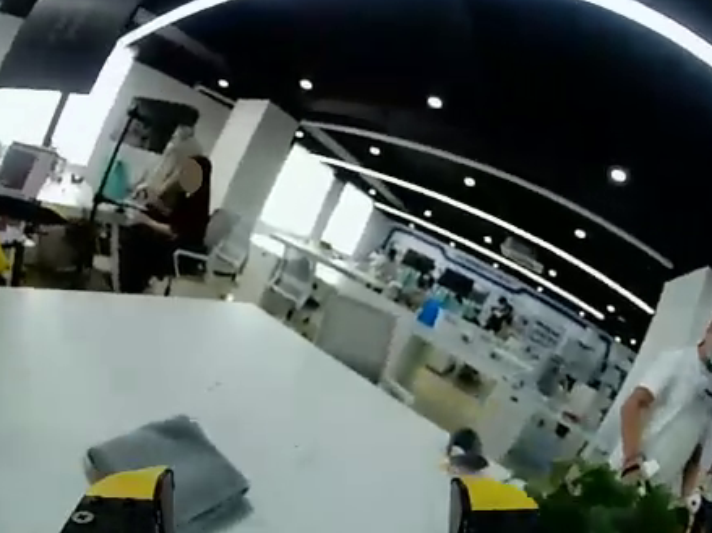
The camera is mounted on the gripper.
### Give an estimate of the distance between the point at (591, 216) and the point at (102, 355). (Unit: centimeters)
475.7cm.

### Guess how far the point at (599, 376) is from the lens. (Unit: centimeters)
368.7cm.

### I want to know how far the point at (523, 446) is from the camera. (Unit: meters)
2.810m.

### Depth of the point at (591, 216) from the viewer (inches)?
142.4in.

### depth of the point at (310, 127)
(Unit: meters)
5.076m.

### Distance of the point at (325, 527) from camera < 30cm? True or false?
False.

